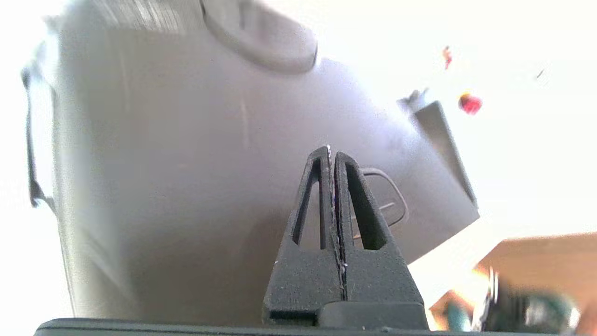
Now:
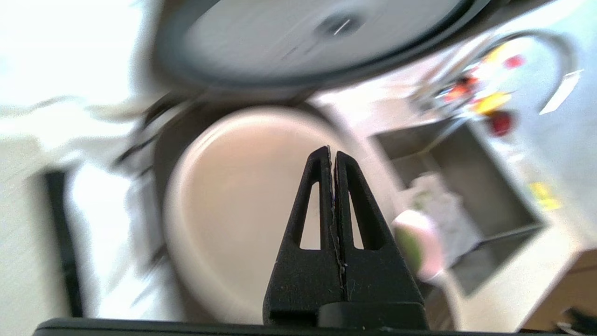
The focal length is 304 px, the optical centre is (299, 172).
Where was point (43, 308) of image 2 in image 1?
out of view
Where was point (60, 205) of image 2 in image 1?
out of view
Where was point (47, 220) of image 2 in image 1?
out of view
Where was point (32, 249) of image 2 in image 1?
out of view
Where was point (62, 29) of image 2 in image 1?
out of view
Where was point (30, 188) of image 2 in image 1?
out of view
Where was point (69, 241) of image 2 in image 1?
out of view
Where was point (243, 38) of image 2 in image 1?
out of view
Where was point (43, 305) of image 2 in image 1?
out of view
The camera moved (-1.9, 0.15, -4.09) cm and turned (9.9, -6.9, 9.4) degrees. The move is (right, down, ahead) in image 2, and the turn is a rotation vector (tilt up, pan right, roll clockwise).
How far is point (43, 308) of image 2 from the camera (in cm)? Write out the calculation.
Match in image 1: out of view, so can't triangulate
Depth by eye ~ 33.3 cm
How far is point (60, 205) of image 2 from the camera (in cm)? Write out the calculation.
Match in image 1: out of view, so can't triangulate
Depth by eye ~ 39.4 cm
